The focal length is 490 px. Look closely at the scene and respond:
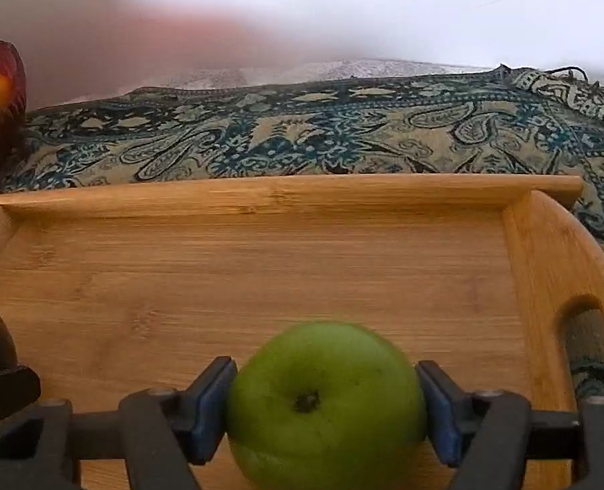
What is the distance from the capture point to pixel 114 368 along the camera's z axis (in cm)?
20.4

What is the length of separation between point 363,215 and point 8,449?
20.6cm

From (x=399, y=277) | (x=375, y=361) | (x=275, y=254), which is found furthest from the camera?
(x=275, y=254)

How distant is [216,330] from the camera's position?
0.213m

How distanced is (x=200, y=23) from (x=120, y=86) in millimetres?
136

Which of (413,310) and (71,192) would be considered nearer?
(413,310)

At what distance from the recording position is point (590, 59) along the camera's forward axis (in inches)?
16.90

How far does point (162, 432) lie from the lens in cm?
8.0

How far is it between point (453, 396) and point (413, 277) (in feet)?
0.391

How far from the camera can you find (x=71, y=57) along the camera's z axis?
1.792 ft

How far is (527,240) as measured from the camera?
0.696 feet

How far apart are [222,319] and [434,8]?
1.261 ft

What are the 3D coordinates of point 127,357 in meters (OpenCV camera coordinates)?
(-0.077, 0.049, 0.209)

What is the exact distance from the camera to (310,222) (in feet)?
0.839

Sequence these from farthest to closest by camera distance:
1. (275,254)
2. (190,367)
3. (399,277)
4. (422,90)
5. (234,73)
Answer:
1. (234,73)
2. (422,90)
3. (275,254)
4. (399,277)
5. (190,367)

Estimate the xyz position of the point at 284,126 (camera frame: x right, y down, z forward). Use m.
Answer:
(-0.013, -0.090, 0.370)

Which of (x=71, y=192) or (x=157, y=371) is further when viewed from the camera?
(x=71, y=192)

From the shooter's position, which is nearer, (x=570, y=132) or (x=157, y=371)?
(x=157, y=371)

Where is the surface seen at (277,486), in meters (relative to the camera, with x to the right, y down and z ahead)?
(-0.006, 0.057, 0.109)

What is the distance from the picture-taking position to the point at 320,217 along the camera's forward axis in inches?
10.11

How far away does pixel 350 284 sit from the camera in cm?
22.2

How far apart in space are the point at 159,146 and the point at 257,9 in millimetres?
206

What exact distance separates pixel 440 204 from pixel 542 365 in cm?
10.3
